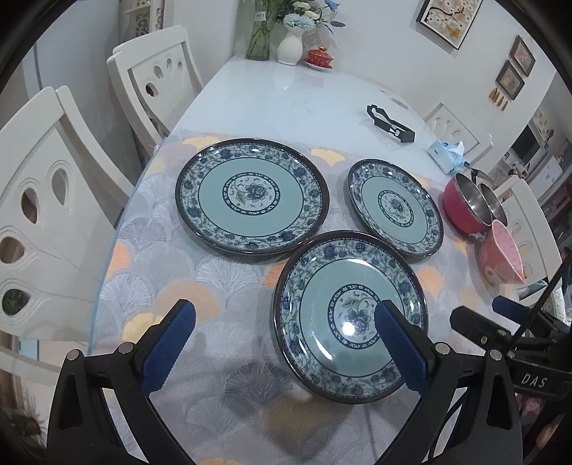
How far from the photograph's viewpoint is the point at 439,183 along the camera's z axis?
1.238ft

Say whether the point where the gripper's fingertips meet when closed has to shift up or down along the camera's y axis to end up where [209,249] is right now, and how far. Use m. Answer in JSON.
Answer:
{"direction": "up", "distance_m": 0.024}

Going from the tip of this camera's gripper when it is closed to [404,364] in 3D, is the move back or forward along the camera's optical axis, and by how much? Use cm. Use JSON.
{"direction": "back", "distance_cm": 5.8}

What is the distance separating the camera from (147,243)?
0.192 m

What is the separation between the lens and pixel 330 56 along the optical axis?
2.055 feet

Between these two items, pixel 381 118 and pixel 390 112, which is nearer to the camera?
pixel 381 118

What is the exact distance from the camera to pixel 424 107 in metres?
0.731

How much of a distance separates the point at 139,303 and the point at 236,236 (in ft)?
0.383

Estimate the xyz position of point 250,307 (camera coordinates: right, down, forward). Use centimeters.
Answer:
(-2.9, 6.1, 18.8)

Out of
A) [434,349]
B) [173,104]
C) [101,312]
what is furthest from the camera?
[173,104]

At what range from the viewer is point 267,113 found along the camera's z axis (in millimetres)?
384

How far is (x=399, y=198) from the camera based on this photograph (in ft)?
1.019

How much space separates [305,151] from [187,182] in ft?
0.593

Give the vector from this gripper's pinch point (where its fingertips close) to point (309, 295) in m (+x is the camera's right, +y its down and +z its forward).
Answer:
(0.025, 0.018, 0.071)

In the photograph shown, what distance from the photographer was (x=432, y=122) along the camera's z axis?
2.296 feet

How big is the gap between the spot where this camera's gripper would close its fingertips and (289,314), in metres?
0.061

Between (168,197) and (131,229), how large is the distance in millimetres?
58

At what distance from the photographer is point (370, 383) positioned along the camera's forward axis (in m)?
0.162

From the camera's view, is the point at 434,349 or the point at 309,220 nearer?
the point at 434,349

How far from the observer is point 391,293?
0.223 m

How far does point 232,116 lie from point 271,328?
36.5cm

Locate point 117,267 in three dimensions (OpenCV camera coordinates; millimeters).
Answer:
(-163, 28, 170)

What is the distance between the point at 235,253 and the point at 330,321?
0.357ft

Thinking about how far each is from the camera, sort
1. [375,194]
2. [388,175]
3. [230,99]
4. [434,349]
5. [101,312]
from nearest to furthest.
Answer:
[434,349], [101,312], [375,194], [388,175], [230,99]

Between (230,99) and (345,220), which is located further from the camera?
(230,99)

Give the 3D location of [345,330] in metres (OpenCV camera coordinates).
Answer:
(0.060, 0.088, 0.192)

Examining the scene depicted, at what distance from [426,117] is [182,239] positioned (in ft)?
3.489
